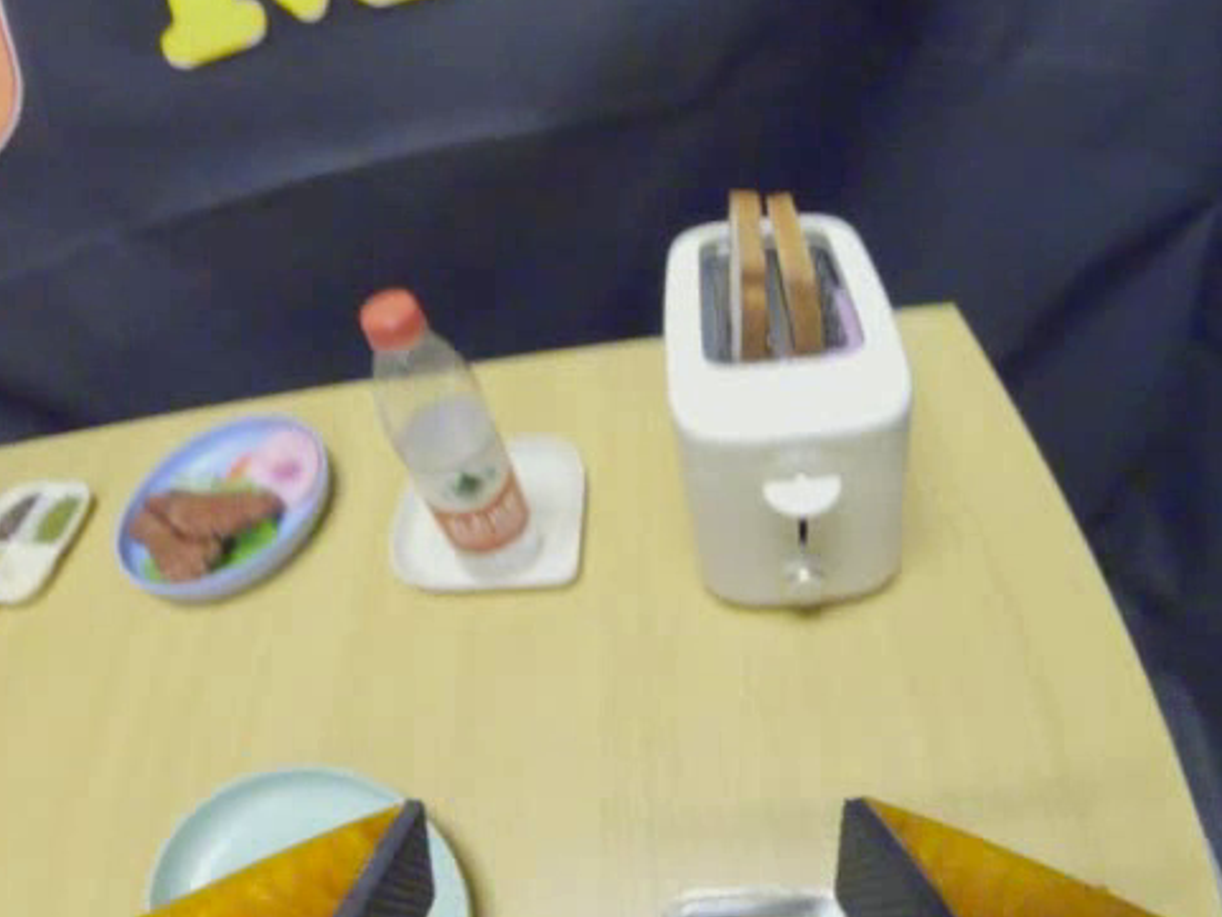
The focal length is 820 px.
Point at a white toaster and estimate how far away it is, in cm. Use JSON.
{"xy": [791, 422], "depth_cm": 37.5}
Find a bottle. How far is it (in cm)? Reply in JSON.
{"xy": [420, 372], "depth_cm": 41.3}
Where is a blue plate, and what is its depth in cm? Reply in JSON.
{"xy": [262, 448], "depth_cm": 65.7}
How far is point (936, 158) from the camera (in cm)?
68.1
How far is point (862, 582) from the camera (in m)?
0.458
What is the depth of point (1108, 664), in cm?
41.4
